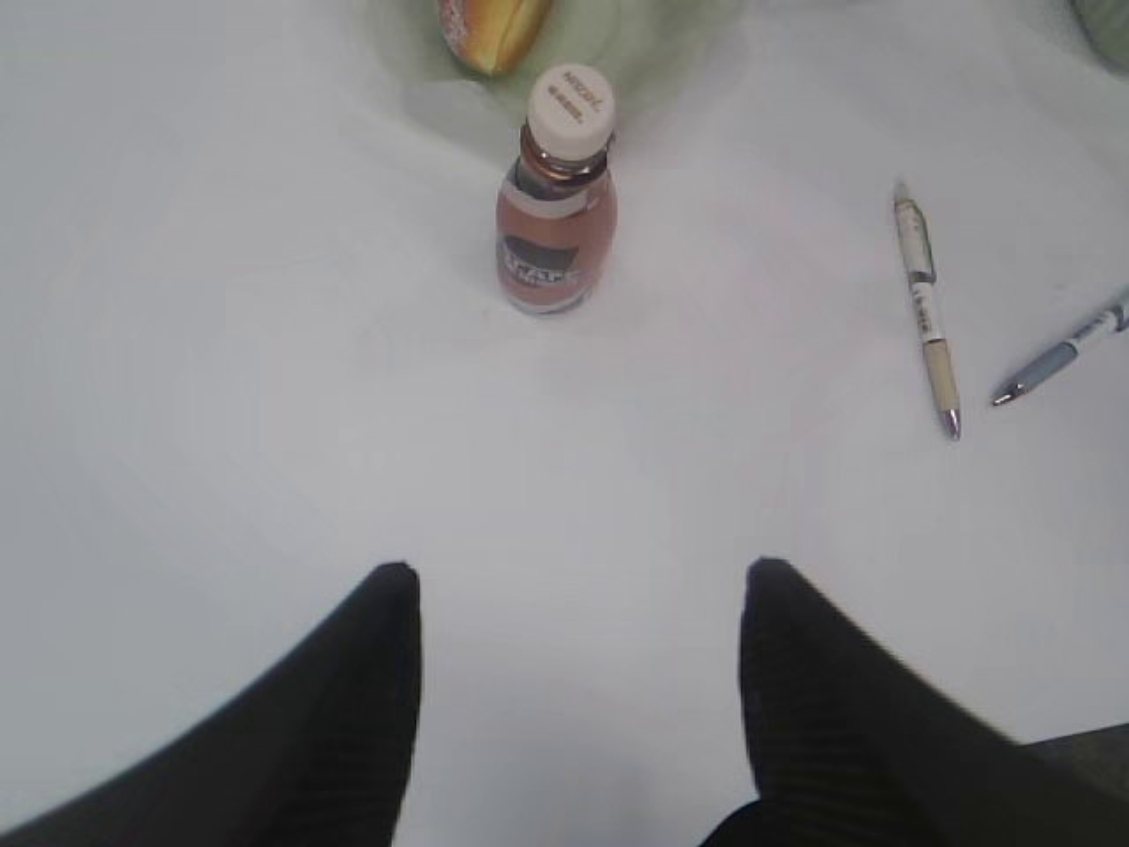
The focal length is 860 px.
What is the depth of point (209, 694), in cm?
41.7
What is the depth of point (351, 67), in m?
0.50
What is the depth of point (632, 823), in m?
0.42
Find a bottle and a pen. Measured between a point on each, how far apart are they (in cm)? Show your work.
Bottle: at (558, 193), depth ≈ 35.4 cm
Pen: at (911, 221), depth ≈ 49.8 cm
Difference across the image ≈ 20.1 cm
Depth difference = 49.8 - 35.4 = 14.4 cm
Distance = sqrt(difference across the image^2 + depth difference^2) = sqrt(20.1^2 + 14.4^2) = 24.7 cm
